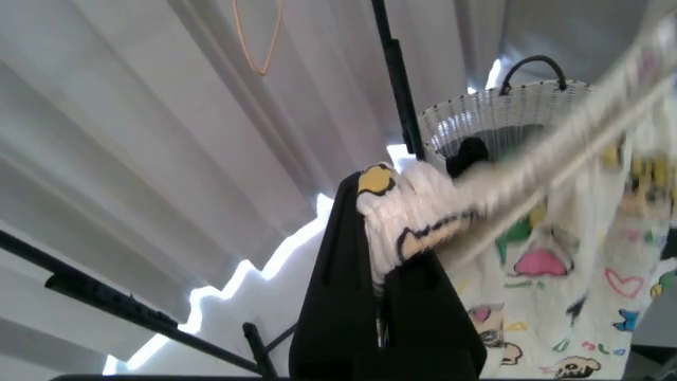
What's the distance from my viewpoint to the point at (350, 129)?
1.243 m
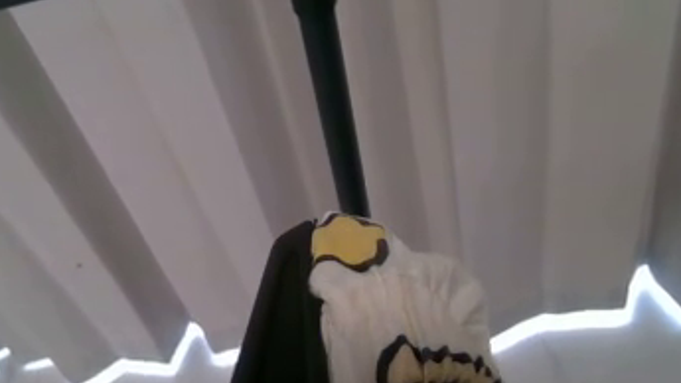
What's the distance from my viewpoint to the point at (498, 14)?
0.907 m
